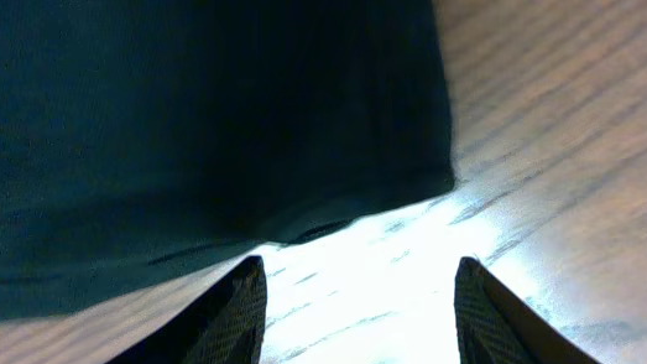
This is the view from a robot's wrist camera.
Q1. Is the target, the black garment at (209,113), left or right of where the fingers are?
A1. left

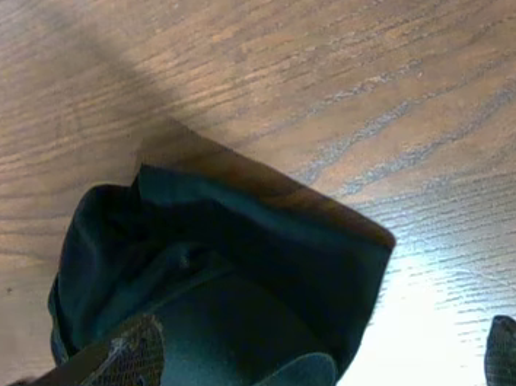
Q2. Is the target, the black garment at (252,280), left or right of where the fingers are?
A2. left

